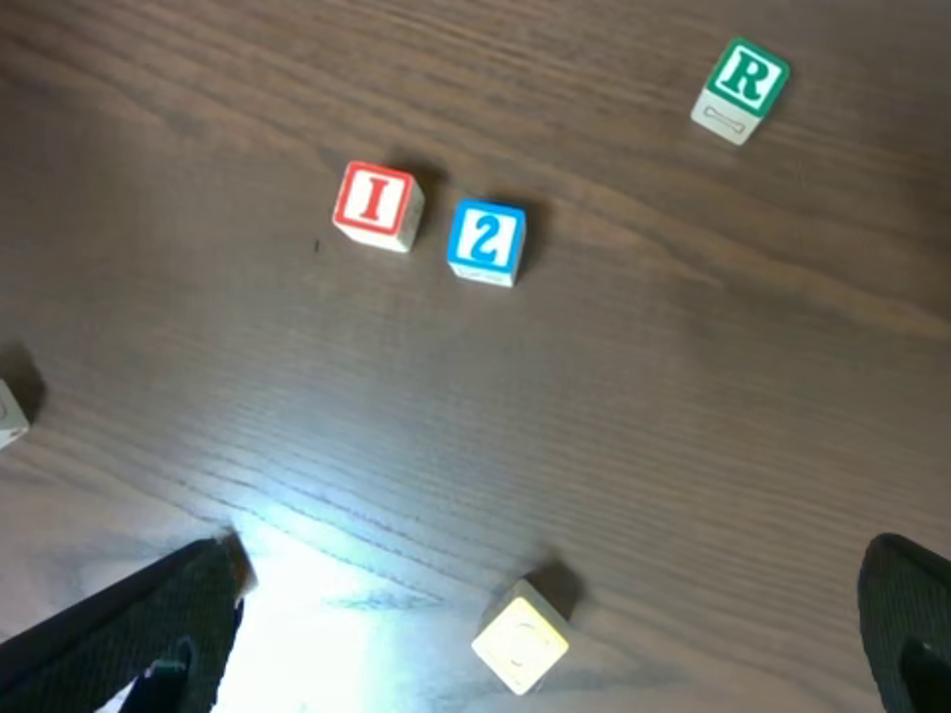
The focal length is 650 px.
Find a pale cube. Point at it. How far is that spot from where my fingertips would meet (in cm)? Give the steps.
Where the fingertips would meet: pixel (535, 589), depth: about 9.5 cm
Pale cube: pixel (526, 638), depth: about 26.6 cm
Ahead = object depth - fingertip depth = 26.6 - 9.5 = 17.1 cm
Right of the fingertips: about -0.4 cm
Down from the fingertips: about 8.4 cm
Total distance = sqrt(ahead^2 + right^2 + down^2) = sqrt(17.1^2 + (-0.4)^2 + 8.4^2) = 19.1 cm
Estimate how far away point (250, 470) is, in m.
0.304
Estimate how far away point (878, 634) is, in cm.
9.1
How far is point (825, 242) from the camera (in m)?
0.310
